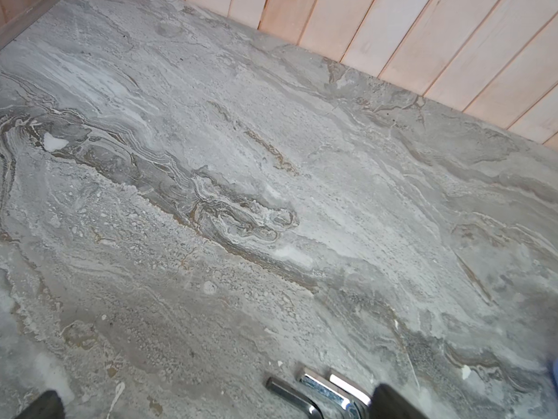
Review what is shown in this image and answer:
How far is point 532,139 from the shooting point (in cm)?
60.3

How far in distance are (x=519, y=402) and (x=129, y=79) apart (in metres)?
0.45

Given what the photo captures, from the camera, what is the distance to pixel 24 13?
0.38m

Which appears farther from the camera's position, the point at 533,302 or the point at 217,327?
the point at 533,302

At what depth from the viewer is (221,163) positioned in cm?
30.5

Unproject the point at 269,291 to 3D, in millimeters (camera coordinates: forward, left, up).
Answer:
(250, 10, -62)

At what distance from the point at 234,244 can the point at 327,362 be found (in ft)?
0.36

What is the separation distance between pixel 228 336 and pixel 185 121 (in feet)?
0.68

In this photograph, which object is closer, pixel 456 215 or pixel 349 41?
pixel 456 215

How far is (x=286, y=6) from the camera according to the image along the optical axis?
19.02 inches

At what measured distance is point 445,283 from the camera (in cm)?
33.0

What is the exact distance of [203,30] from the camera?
1.384ft

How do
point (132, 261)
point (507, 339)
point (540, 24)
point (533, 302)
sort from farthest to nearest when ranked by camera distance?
point (540, 24), point (533, 302), point (507, 339), point (132, 261)

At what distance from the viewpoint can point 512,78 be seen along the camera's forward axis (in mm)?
537

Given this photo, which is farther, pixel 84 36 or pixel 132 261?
pixel 84 36

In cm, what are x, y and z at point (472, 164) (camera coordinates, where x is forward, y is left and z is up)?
(46.7, -24.1, 5.3)

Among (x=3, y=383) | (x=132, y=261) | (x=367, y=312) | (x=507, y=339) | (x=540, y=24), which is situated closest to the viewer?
(x=3, y=383)

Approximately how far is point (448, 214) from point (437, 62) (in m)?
0.25

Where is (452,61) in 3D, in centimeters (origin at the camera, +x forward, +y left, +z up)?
(52.4, -24.1, 19.9)

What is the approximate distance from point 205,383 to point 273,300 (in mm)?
78

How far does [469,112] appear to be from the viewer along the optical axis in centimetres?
57.5

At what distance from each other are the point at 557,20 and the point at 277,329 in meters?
0.52

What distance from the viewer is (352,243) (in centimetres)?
31.3
